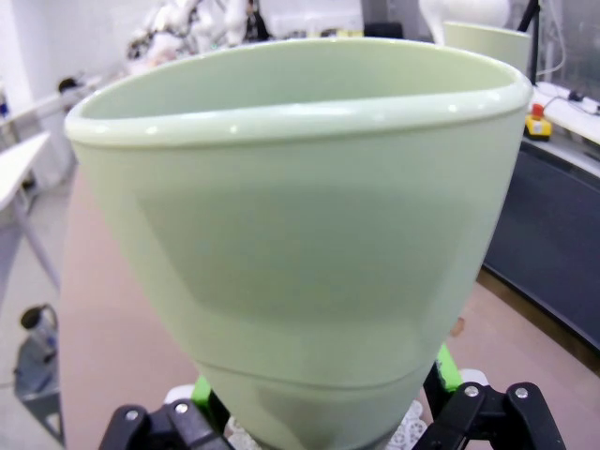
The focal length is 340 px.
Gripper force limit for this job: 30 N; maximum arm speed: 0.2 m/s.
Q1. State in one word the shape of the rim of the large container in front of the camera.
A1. Oval

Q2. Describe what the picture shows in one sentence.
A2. A pale green cup-like container fills the view between the black and green fingers of a gripper, with a pinkish tabletop and a cluttered, bright room behind it.

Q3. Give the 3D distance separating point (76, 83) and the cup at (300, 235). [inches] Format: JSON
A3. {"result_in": 117.7}

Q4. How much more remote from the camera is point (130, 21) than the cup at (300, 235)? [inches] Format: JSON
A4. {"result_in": 126.1}

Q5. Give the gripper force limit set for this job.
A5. 30 N

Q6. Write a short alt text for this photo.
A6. Pale green cup held by a gripper

